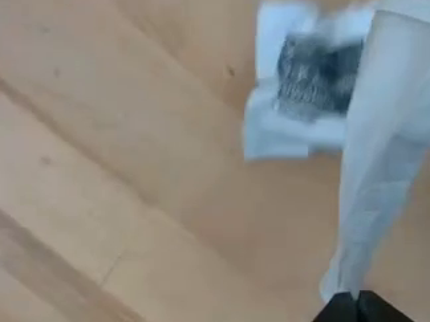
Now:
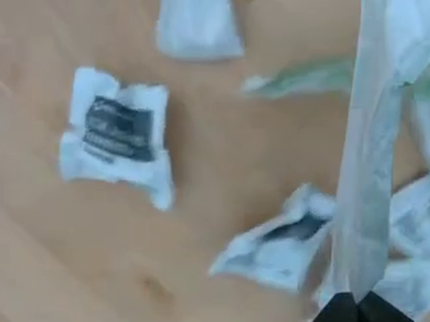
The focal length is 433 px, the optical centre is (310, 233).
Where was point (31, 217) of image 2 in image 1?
[204, 219]
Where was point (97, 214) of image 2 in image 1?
[285, 201]
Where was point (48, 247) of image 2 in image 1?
[225, 253]
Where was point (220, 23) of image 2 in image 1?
out of view
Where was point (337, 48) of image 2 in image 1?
out of view
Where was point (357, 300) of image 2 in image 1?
on the gripper
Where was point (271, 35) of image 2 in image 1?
out of view
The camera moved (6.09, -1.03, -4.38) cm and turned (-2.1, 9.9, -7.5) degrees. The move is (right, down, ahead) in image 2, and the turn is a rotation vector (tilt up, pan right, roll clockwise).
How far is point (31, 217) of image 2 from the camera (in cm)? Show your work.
Same point in image 1: (204, 219)
Lens distortion: small
With the camera's turn undone = (204, 219) rotated by (2.1, -9.9, 7.5) degrees = (124, 182)
Shift in x = 124 − 31 = 93 px
Pixels from centre = 124 − 310 = -186 px
Depth = (focal length × move right − pixels from centre × move ahead) / shift = (433 × 6.09 − (-186) × (-4.38)) / 93 = (2636.97 − 814.68) / 93 = 1822.29 / 93 = 19.6 cm
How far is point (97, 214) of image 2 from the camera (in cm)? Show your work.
Same point in image 1: (285, 201)
Lens distortion: small
With the camera's turn undone = (285, 201) rotated by (2.1, -9.9, 7.5) degrees = (214, 176)
Shift in x = 214 − 97 = 117 px
Pixels from centre = 214 − 310 = -96 px
Depth = (focal length × move right − pixels from centre × move ahead) / shift = (433 × 6.09 − (-96) × (-4.38)) / 117 = (2636.97 − 420.48) / 117 = 2216.49 / 117 = 18.9 cm
